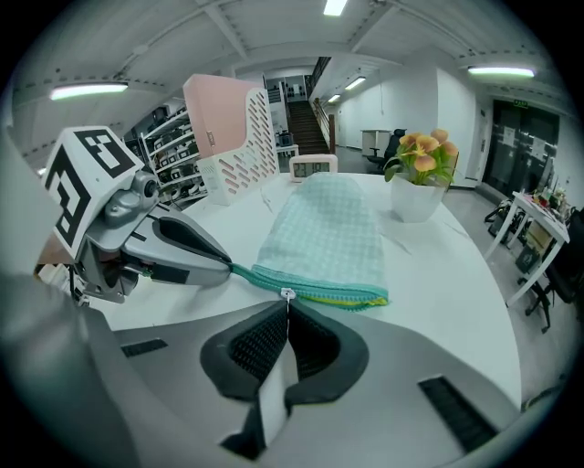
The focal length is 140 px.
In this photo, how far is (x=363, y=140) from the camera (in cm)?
314.7

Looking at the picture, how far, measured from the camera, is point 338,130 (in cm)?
421.3

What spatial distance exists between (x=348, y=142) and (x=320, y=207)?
545.8cm

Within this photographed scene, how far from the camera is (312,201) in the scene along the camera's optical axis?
0.189 meters

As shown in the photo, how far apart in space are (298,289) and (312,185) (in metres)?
0.141

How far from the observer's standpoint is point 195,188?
101.35 inches

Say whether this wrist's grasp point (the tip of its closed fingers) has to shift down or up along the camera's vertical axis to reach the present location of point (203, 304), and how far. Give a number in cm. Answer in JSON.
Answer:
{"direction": "down", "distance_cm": 2.7}

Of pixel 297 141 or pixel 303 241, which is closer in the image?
pixel 303 241

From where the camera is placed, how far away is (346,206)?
17.1 centimetres

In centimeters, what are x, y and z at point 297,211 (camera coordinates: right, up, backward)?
(1.0, 2.7, -18.5)

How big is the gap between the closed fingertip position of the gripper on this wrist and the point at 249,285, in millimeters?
52

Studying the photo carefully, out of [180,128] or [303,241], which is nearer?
[303,241]

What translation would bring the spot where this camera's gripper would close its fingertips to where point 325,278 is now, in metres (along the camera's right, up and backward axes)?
(0.038, 0.011, -0.011)

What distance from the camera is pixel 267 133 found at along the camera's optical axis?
390mm

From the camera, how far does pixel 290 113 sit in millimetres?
3947

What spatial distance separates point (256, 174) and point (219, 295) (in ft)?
1.180

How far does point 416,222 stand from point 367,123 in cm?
464.7

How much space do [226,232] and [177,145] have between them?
11.469 ft

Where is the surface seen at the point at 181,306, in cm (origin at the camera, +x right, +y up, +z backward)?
(-12.7, -8.7, -12.2)

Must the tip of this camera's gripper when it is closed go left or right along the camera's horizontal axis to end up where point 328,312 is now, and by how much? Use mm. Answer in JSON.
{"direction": "right", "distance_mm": 32}

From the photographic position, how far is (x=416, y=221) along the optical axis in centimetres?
18.1

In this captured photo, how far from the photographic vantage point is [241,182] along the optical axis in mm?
352

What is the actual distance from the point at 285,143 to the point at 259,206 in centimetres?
233.0

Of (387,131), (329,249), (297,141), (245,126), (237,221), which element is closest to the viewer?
(329,249)

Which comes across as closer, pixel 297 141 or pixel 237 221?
pixel 237 221

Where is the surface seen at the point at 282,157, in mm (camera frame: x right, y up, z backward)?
(-202, 1799, -3114)

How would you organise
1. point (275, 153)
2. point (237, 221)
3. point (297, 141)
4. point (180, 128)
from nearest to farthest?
point (237, 221) → point (275, 153) → point (180, 128) → point (297, 141)
